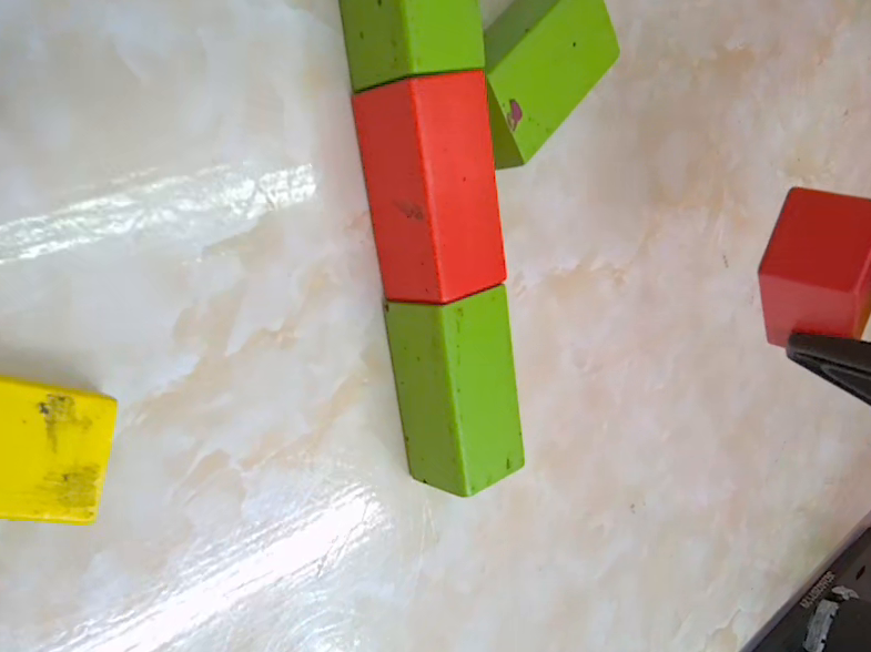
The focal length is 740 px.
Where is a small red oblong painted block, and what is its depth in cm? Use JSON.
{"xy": [421, 120], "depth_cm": 20.9}
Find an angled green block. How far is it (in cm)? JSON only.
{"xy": [547, 41], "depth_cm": 23.5}
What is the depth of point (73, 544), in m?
0.195
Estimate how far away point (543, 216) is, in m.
0.285
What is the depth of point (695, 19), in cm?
32.6
